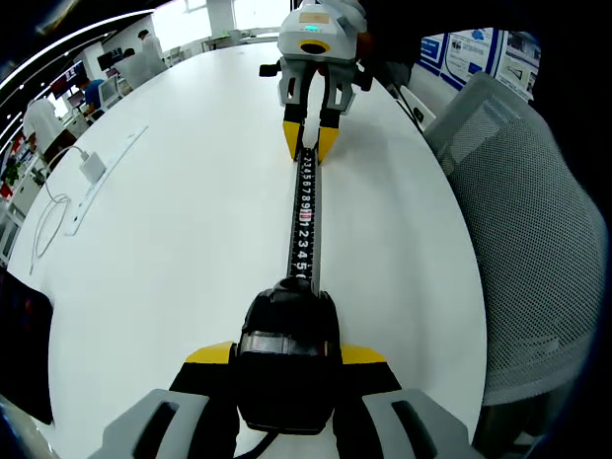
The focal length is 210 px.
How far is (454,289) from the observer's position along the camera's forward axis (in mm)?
171

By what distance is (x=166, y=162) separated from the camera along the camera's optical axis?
256 millimetres

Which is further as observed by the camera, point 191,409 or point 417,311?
point 417,311

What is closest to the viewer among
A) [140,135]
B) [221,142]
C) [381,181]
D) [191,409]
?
[191,409]

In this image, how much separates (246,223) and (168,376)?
0.164m

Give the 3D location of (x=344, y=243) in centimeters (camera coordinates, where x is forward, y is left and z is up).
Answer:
(19.3, -3.6, -1.3)

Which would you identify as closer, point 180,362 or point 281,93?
point 180,362

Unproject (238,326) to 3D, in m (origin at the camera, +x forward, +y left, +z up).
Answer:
(0.148, 0.053, -0.077)

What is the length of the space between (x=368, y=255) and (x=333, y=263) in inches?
1.38

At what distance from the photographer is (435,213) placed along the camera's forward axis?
221mm

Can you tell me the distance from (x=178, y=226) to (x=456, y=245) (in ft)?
1.028

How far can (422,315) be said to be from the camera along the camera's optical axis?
157mm

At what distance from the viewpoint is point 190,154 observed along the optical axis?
0.263 meters

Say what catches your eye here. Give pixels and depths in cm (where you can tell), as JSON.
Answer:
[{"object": "black tape measure case", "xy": [288, 353], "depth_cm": 7.3}, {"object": "mesh chair", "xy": [529, 241]}]

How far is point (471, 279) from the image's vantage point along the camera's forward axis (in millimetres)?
176

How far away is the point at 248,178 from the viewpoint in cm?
23.4

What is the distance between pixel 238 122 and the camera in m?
0.309

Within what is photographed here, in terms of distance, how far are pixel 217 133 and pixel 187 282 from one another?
24.2 centimetres
